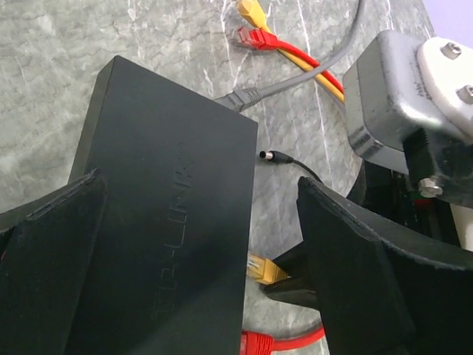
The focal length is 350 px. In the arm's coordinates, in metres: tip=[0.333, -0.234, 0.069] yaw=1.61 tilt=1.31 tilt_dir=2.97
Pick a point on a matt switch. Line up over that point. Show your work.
Matt switch: pixel (165, 220)
Spot straight below the gripper: (163, 195)
Error right in the image ≈ 0.003 m
Error up in the image ≈ -0.011 m
Image right, in the arm's axes = (cos(yaw), sin(yaw)) = (cos(1.61), sin(1.61)) = (-0.039, 0.999)
Image up, in the arm's axes = (-sin(yaw), cos(yaw)) = (-0.999, -0.039)
Move = error right · image right + error up · image up = 0.003 · (-0.039, 0.999) + (-0.011) · (-0.999, -0.039) = (0.011, 0.003) m
Goal = tip + move = (0.333, -0.234) + (0.011, 0.003) = (0.344, -0.231) m
Length of the move = √(0.011² + 0.003²) = 0.011 m
Lined up to begin with (within 0.02 m)? 0.011 < 0.02, so yes
